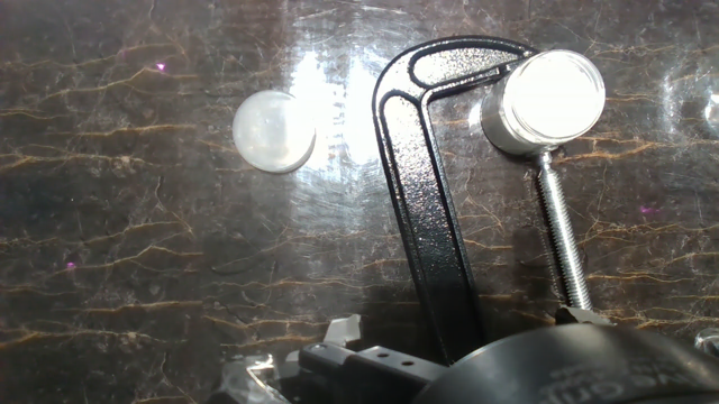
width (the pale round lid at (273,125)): 6.4 centimeters
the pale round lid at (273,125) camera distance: 40.6 centimeters
